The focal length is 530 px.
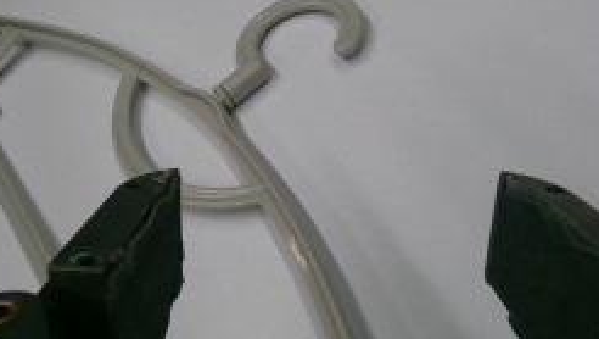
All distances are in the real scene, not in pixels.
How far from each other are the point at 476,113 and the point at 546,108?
0.086 ft

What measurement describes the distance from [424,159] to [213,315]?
102 millimetres

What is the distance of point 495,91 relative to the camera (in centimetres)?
22.0

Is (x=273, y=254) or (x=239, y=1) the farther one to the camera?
(x=239, y=1)

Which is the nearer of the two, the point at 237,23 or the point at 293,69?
the point at 293,69

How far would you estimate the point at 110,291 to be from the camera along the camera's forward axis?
6.9 centimetres

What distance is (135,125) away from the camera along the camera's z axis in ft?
0.86

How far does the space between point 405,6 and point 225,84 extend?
0.316 ft

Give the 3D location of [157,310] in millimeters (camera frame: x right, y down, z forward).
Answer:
(-23, 23, 85)

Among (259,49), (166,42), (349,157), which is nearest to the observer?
(349,157)

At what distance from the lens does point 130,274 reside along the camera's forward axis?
7.4 cm

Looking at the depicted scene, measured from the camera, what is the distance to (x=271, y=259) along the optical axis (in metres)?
0.20

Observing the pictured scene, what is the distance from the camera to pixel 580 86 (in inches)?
8.31

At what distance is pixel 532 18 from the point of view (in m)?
0.24

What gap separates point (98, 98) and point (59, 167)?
4.4cm

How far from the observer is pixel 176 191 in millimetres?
95

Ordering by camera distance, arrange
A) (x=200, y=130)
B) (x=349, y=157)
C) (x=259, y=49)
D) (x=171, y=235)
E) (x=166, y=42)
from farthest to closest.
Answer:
(x=166, y=42), (x=259, y=49), (x=200, y=130), (x=349, y=157), (x=171, y=235)

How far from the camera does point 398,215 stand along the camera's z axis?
0.20 m

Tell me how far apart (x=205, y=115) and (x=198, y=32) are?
0.214 ft

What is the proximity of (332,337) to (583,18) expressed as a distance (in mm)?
172

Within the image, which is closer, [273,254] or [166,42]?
[273,254]

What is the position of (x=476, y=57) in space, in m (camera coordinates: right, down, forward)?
(0.077, -0.049, 0.232)

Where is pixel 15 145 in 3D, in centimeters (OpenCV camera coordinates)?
(-15.3, -1.3, 28.0)
